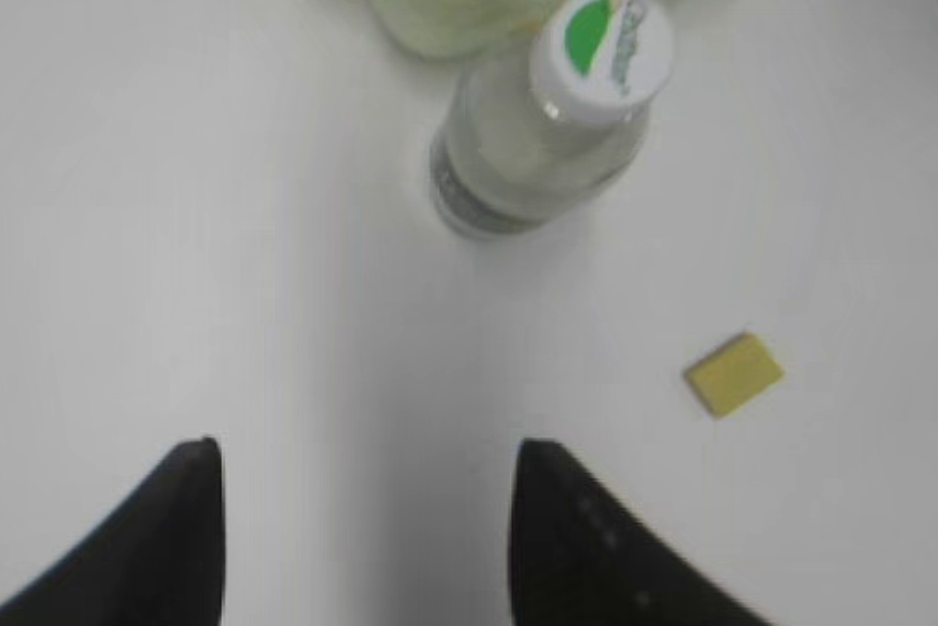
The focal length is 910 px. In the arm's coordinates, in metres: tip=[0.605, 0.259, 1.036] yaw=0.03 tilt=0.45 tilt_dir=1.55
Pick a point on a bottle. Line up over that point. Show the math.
Bottle: pixel (549, 111)
Spot straight below the gripper: (339, 389)
Error right in the image ≈ 0.052 m
Error up in the image ≈ 0.080 m
Image right, in the arm's axes = (cos(yaw), sin(yaw)) = (cos(0.03), sin(0.03)) = (1.000, 0.030)
Image up, in the arm's axes = (-sin(yaw), cos(yaw)) = (-0.030, 1.000)
Move = error right × image right + error up × image up = 0.052 × (1.000, 0.030) + 0.080 × (-0.030, 1.000) = (0.050, 0.082) m
Target = tip + move = (0.605, 0.259) + (0.050, 0.082) = (0.655, 0.341) m
Length of the move = √(0.050² + 0.082²) = 0.096 m
Lined up already (within 0.02 m)? 0.096 ≥ 0.02, so no
